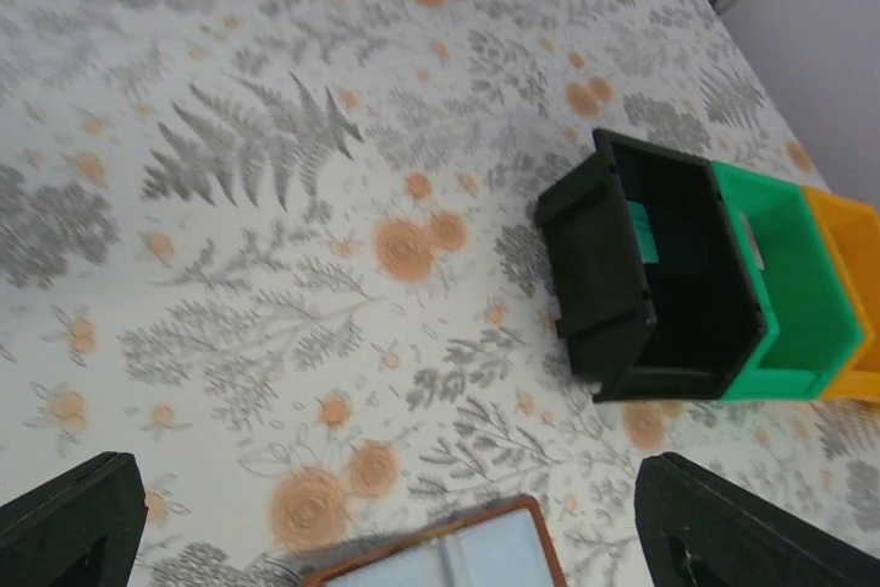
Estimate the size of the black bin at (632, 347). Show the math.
Actual span ≈ 19.1 cm
Edges: (593, 132), (686, 397)
Apparent span = √((686 - 593)² + (397 - 132)²) = 281 px
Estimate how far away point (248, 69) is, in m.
0.358
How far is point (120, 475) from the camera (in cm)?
8.8
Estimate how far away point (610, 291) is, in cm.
34.5
